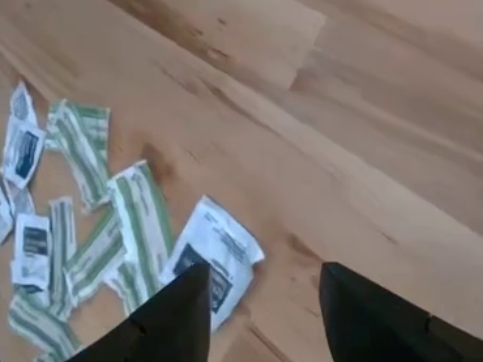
Suppose a straight sweep across the picture passes the green-and-white strip packet near [80, 122] and then the white square wipe packet near [216, 242]. Does it end on the left or right side? Answer in JSON.
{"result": "right"}
From the camera's view, which side of the green-and-white strip packet near [80, 122] should you push, left or right, to slide it toward the white square wipe packet near [216, 242]? Answer in JSON.
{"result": "left"}
